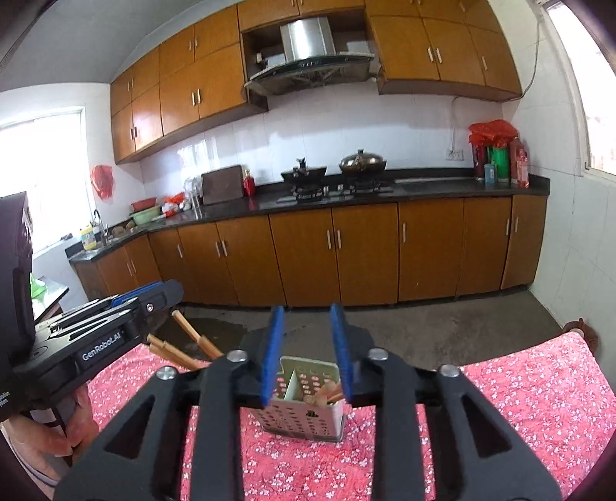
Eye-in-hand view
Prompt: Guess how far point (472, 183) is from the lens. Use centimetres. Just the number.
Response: 130.2

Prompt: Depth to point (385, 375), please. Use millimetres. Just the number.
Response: 67

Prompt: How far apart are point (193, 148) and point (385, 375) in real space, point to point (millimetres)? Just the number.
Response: 2394

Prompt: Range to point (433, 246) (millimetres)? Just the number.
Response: 1284

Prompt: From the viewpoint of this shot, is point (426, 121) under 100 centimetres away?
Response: no

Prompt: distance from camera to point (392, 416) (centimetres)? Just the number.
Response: 5.1

